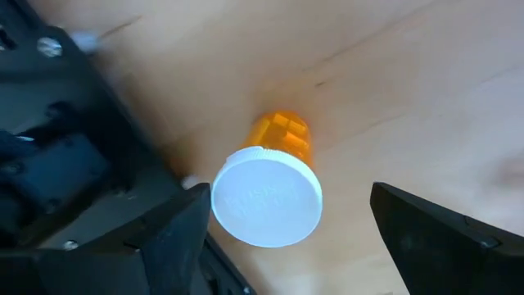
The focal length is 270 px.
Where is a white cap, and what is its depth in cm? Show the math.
Pixel: (266, 192)
Opposite edges: (213, 186), (321, 210)
Size in the image = sqrt((321 - 213)^2 + (210 - 186)^2) = 111 px
Physical size ≈ 4.0 cm
Distance from the camera = focal length * physical size / size in the image = 270 * 4.0 / 111 = 9.7 cm
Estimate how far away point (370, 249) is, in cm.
19.5
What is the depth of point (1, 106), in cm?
14.3
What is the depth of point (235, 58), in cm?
14.8
